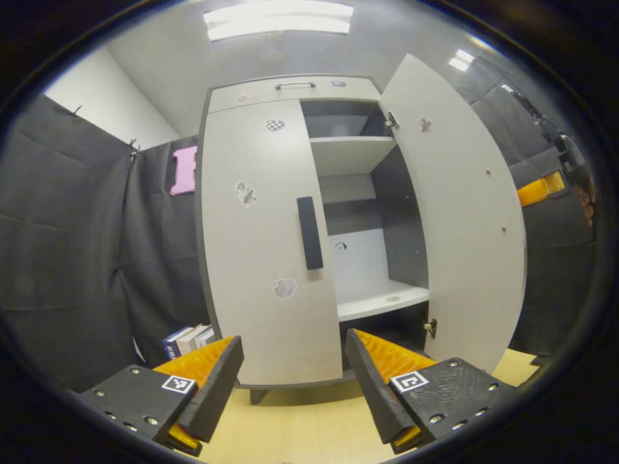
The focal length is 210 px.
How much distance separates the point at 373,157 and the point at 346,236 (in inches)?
12.17

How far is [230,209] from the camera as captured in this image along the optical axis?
0.404 meters

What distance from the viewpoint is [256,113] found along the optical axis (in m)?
0.444

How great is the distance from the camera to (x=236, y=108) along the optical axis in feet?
1.466

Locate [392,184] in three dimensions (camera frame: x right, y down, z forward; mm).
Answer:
(249, -160, 568)

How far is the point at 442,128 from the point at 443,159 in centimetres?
7.1

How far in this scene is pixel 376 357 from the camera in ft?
0.324

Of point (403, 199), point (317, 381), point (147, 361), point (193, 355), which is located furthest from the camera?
point (147, 361)

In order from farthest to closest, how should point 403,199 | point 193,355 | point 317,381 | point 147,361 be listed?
point 147,361, point 403,199, point 317,381, point 193,355

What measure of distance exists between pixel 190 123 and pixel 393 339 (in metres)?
3.182

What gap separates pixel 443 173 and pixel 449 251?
0.177 m

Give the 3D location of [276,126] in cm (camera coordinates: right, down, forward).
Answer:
(-7.4, -29.3, 43.8)

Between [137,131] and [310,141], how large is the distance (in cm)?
205.8

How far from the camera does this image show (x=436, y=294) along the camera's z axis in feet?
1.297

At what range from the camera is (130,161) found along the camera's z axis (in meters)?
0.869

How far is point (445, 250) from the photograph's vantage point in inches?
14.42

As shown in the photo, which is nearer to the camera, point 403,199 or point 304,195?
point 304,195

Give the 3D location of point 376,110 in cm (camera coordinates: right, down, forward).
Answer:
(21.2, -41.8, 50.4)

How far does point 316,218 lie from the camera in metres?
0.369

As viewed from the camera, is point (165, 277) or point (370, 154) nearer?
point (370, 154)

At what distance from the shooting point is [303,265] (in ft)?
1.299

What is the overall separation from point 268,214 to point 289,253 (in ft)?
0.321

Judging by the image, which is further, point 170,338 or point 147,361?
point 147,361
